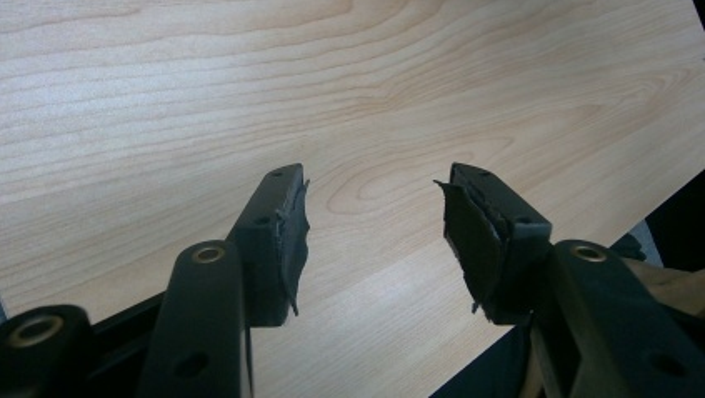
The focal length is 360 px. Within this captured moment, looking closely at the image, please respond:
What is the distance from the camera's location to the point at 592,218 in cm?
32.5

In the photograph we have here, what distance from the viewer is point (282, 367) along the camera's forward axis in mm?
185

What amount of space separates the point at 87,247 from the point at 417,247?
0.176m

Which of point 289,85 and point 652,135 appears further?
point 652,135

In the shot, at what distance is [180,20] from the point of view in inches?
7.47

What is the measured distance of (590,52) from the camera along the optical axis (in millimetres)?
370

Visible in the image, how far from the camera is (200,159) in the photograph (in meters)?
0.183

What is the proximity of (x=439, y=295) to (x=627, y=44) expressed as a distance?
0.392 m

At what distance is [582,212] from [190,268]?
1.127 ft

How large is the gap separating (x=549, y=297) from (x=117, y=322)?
0.086 m

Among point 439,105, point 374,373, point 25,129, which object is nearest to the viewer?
point 25,129

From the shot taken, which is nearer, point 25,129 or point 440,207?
point 25,129

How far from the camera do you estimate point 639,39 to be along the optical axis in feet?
1.388

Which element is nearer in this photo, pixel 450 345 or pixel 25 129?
pixel 25 129

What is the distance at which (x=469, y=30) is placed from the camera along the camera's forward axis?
29.0 cm

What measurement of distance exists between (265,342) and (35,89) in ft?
0.510

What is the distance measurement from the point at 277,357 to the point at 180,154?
4.48 inches

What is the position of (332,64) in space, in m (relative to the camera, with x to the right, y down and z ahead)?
(-0.013, -0.085, 0.228)

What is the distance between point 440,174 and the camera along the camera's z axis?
253 mm

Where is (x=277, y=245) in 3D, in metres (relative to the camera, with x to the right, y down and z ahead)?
(-0.017, 0.010, 0.081)

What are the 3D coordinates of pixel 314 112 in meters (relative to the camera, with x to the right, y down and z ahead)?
(-0.023, -0.052, 0.216)

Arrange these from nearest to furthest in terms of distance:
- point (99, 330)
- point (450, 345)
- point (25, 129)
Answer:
point (99, 330)
point (25, 129)
point (450, 345)

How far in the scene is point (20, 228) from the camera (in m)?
0.147
